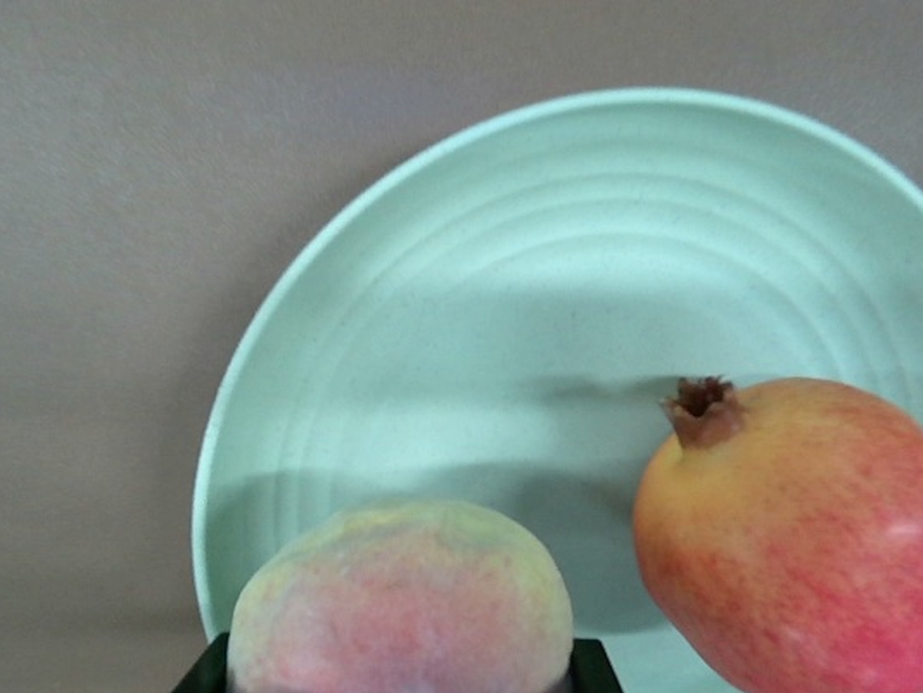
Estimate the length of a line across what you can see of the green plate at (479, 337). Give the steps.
True size ≈ 14.6 cm
Edges: (575, 607), (704, 92)
Apparent size = √((704 - 575)² + (607 - 92)²) = 531 px
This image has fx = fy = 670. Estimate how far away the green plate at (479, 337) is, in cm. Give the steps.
Depth = focal length · true size / apparent size = 670 · 14.6 / 531 = 18.4 cm
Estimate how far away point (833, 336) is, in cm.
19.2
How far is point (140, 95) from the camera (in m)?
0.164
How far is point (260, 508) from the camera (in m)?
0.177
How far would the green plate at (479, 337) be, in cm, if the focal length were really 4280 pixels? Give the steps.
Depth = focal length · true size / apparent size = 4280 · 14.6 / 531 = 117.7 cm
